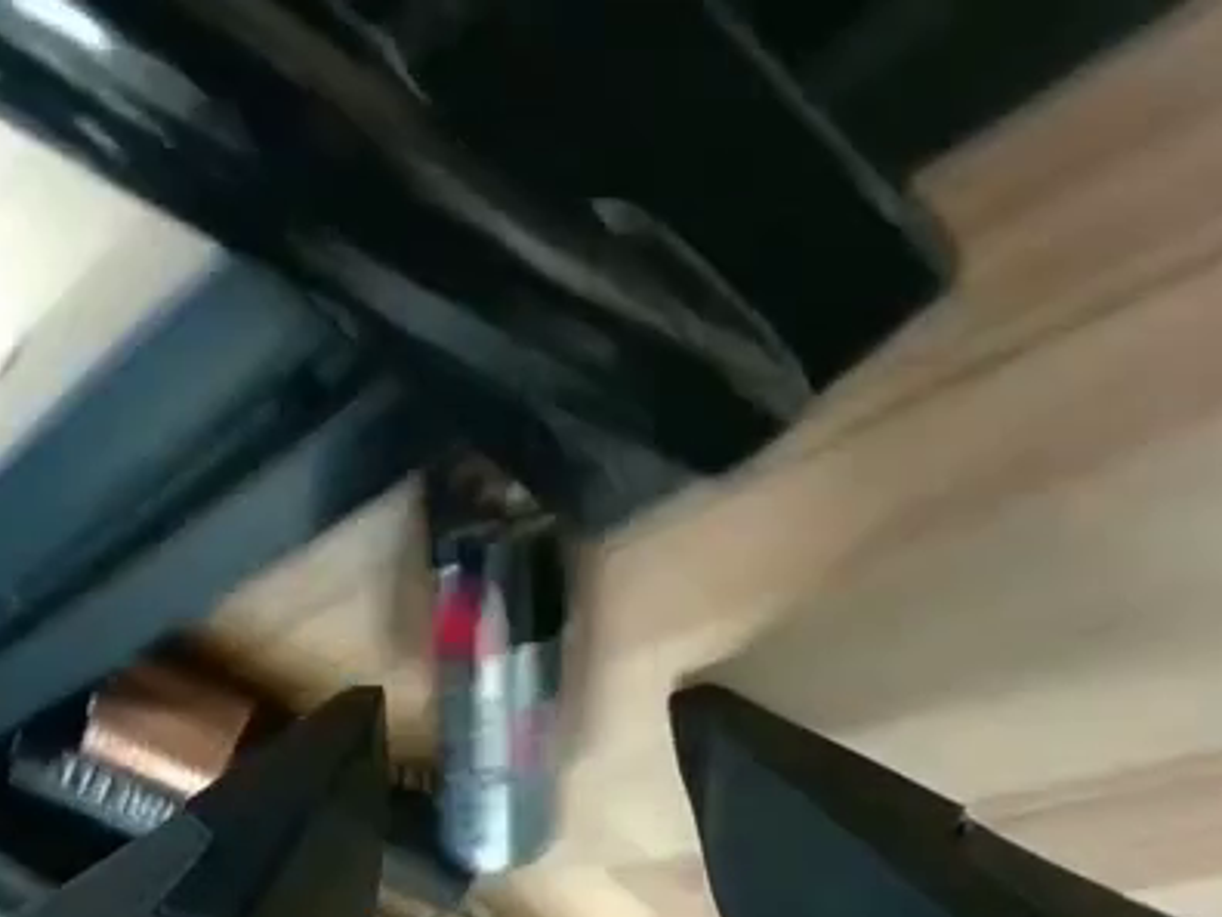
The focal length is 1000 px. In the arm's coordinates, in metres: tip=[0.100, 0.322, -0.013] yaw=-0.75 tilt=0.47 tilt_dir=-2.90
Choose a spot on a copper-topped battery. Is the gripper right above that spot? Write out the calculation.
Copper-topped battery: at (152, 742)
Spot straight below the gripper: (555, 740)
Offset right in the picture ≈ -0.040 m
Offset up in the picture ≈ 0.004 m
Picture right, in the arm's axes = (cos(yaw), sin(yaw)) = (cos(-0.75), sin(-0.75)) = (0.732, -0.682)
Picture up, in the arm's axes = (-sin(yaw), cos(yaw)) = (0.682, 0.732)
Move = offset right · picture right + offset up · picture up = -0.040 · (0.732, -0.682) + 0.004 · (0.682, 0.732) = (-0.027, 0.030) m
New position = tip + move = (0.100, 0.322) + (-0.027, 0.030) = (0.073, 0.352) m
Distance to move = √((-0.027)² + 0.030²) = 0.040 m
Lined up (within 0.02 m)? 0.040 ≥ 0.02, so no
